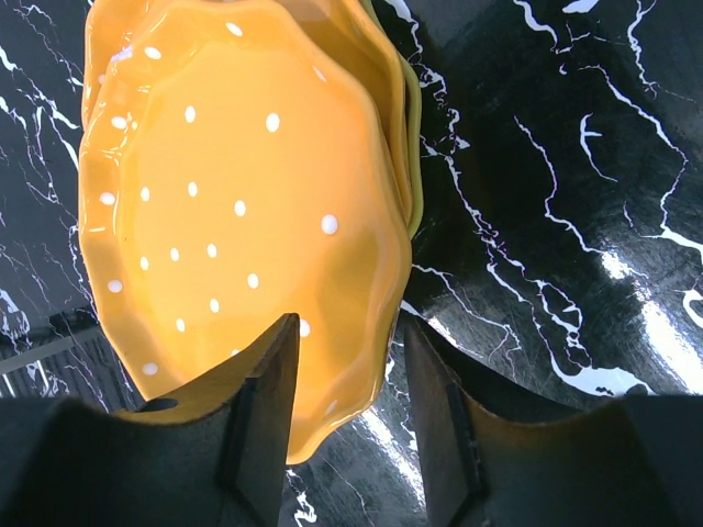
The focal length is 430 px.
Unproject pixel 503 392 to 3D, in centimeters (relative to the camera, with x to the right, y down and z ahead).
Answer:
(2.8, 2.3, 8.0)

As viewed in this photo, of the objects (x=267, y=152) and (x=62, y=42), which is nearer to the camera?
(x=267, y=152)

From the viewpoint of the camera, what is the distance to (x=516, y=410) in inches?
2.68

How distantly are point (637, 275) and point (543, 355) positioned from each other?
0.05 meters

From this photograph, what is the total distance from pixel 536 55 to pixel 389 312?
11.5 centimetres

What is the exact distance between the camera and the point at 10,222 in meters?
0.37

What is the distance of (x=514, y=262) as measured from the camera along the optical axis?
0.613 ft

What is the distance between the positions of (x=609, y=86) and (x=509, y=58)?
0.04 m

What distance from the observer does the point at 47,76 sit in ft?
0.98

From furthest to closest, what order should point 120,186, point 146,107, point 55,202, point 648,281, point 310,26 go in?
point 55,202, point 120,186, point 146,107, point 648,281, point 310,26

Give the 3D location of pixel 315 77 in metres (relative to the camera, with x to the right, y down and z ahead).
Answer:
(-0.014, -0.067, 0.150)

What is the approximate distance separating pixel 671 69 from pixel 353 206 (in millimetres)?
120

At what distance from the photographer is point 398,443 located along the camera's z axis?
0.24 m

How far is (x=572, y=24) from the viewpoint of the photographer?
15.7 cm

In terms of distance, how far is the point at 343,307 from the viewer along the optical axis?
163mm

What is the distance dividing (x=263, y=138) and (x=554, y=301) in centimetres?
13.9

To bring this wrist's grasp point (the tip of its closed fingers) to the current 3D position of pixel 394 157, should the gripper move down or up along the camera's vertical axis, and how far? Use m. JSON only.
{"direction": "up", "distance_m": 0.057}

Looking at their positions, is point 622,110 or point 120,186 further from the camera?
point 120,186

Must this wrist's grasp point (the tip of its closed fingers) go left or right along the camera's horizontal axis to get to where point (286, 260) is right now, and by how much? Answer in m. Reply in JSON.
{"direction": "left", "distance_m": 0.027}

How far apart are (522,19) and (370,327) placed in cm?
13.1

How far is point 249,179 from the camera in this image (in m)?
0.18

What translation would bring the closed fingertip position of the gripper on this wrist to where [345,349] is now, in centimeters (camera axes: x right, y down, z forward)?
(-0.2, 1.2, 1.5)

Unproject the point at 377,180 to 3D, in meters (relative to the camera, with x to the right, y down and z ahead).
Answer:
(0.007, -0.028, 0.139)

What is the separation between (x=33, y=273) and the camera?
0.37m

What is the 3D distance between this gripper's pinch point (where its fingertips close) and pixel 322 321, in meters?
0.02

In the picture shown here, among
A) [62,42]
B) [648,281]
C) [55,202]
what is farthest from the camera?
[55,202]

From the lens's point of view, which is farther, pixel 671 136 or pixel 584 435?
pixel 671 136
